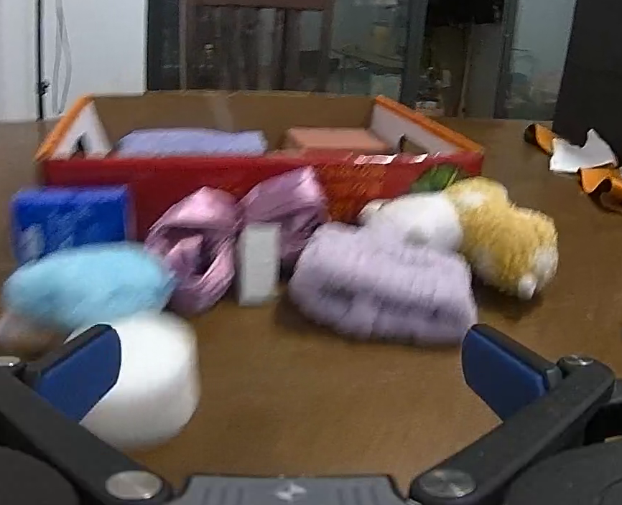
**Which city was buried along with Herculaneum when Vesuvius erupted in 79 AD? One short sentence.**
Pompeii was buried in that eruption.

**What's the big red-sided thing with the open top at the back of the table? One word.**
Box

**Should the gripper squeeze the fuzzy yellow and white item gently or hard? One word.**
Gently

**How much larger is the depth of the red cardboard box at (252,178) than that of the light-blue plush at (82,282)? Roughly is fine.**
12 centimetres

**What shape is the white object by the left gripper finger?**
Roughly a short cylinder

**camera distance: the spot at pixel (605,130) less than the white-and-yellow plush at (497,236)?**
no

